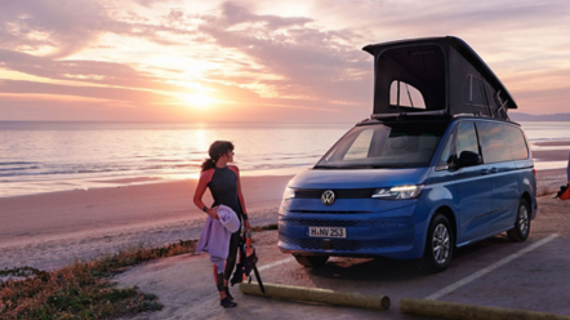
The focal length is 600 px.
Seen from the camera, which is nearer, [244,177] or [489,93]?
[489,93]

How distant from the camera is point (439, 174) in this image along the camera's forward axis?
8175mm

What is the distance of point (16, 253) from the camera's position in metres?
14.4

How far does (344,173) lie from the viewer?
8.02 metres

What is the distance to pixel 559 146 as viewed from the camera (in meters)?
77.7

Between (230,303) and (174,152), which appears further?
(174,152)

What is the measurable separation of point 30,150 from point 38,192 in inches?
1685

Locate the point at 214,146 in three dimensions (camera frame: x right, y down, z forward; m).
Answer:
(-0.84, -0.16, 7.11)

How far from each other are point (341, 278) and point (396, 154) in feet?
6.25

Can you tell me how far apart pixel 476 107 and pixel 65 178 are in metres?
31.8

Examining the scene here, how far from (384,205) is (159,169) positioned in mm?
39053

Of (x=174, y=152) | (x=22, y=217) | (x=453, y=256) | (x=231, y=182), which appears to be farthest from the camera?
(x=174, y=152)

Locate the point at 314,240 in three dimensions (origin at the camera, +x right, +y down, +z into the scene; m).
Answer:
(0.35, 1.01, 7.70)

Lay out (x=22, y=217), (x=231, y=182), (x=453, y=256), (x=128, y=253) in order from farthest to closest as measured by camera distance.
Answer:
1. (x=22, y=217)
2. (x=128, y=253)
3. (x=453, y=256)
4. (x=231, y=182)

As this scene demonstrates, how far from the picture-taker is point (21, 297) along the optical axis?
28.1 ft

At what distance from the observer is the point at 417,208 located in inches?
301

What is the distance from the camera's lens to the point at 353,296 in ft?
21.9

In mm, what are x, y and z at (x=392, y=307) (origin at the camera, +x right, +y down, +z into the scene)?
(1156, 1598, 6773)

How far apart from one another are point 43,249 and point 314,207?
982 centimetres

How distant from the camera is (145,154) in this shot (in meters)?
64.8

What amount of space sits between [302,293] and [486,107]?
20.3ft

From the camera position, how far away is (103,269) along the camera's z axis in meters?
10.1

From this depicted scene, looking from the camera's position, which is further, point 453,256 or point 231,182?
point 453,256
